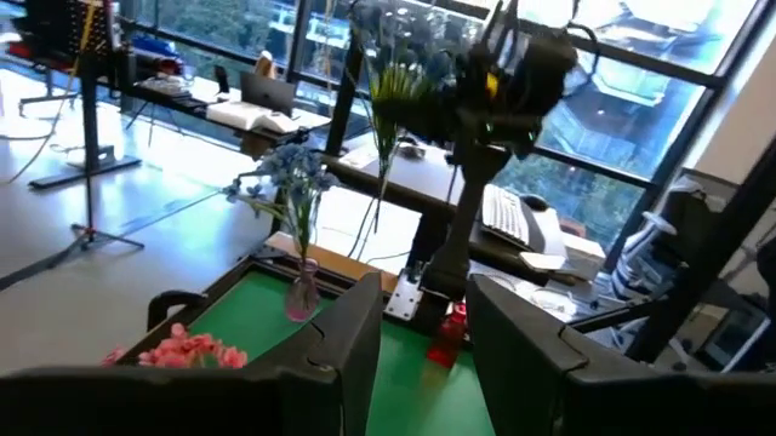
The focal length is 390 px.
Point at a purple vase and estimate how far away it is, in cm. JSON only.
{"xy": [303, 297], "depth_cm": 68.5}
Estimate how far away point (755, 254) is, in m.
2.490
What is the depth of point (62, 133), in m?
2.947
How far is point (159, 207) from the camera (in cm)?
250.5
